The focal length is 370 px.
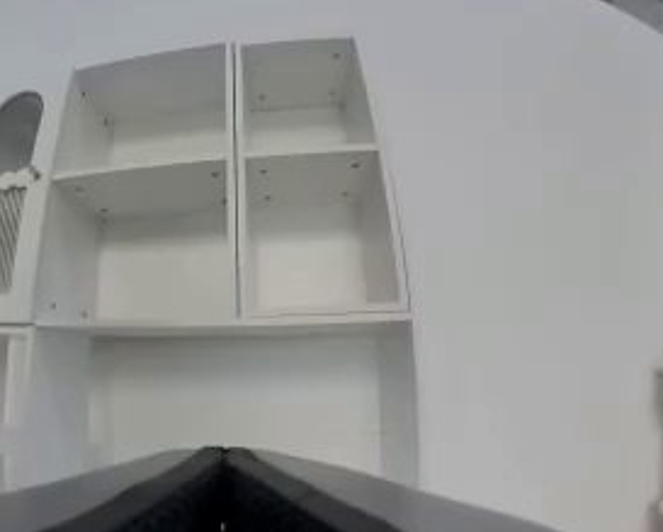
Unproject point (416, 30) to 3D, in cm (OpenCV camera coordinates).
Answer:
(29.7, -73.3, 107.5)

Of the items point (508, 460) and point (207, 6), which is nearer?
point (508, 460)

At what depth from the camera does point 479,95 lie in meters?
1.012

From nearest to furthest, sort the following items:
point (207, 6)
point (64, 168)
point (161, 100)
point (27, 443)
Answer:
point (27, 443) → point (64, 168) → point (161, 100) → point (207, 6)

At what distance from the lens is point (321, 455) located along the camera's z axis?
0.776 meters

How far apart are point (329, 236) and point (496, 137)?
54.2cm

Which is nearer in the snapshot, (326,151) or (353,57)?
(326,151)

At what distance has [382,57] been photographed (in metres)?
1.034

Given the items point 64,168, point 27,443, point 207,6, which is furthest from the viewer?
point 207,6

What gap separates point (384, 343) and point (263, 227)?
398mm

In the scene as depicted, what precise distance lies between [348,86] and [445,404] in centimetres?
78.1

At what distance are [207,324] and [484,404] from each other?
63.3cm

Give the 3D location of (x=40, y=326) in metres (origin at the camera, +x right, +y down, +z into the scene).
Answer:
(-0.540, 0.116, 0.538)

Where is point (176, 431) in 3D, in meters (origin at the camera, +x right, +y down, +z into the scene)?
(-0.350, 0.395, 0.757)

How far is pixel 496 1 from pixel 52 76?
1.436m

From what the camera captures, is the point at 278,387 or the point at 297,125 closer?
the point at 278,387

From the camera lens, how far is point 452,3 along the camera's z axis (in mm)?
1125

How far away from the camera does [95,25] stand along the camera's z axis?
3.551ft

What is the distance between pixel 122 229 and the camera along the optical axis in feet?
2.762

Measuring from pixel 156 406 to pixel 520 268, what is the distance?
93.7 cm

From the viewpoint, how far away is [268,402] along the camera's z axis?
2.612 feet

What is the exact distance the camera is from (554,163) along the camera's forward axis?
3.187 ft

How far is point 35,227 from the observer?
568mm
